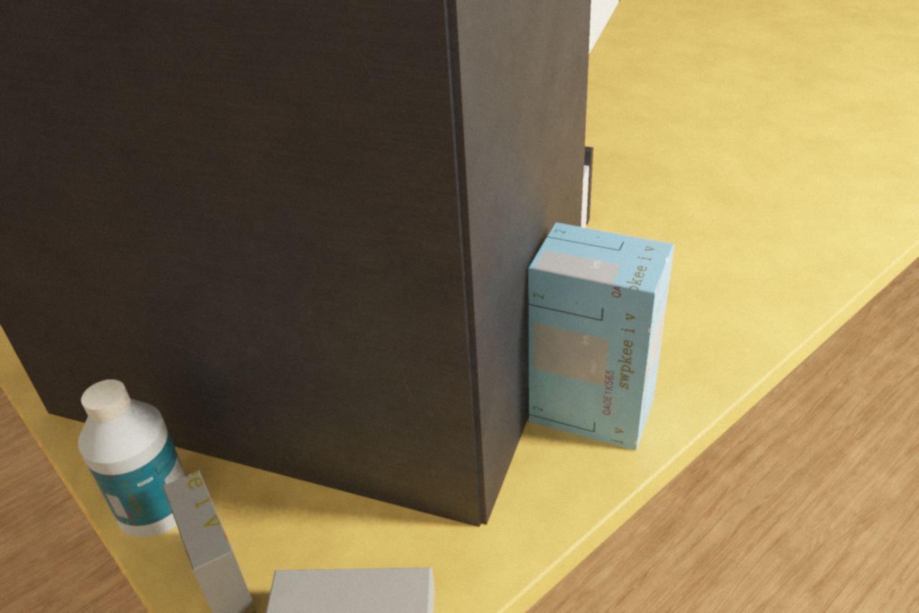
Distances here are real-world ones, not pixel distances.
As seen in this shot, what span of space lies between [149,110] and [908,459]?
1641 mm

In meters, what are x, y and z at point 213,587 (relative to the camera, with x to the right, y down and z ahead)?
(-0.164, 0.187, 0.544)

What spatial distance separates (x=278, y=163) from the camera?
0.473 meters

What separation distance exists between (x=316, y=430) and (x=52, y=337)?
240 millimetres

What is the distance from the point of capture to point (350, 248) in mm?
496

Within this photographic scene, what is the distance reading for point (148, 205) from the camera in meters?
0.533

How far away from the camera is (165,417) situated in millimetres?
690

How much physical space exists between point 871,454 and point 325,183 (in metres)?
1.540

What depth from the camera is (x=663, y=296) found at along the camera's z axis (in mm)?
624

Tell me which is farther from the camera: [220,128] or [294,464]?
[294,464]

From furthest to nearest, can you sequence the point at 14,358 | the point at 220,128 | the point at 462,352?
the point at 14,358
the point at 462,352
the point at 220,128

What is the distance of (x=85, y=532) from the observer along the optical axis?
5.298 feet

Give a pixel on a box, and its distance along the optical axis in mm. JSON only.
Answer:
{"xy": [596, 331], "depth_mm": 620}

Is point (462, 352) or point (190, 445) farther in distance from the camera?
point (190, 445)

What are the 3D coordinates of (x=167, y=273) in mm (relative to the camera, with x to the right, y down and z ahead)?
(-204, -23, 570)

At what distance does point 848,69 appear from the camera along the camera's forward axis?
4.037 feet

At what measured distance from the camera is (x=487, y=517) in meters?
0.630

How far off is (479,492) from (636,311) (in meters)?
0.178
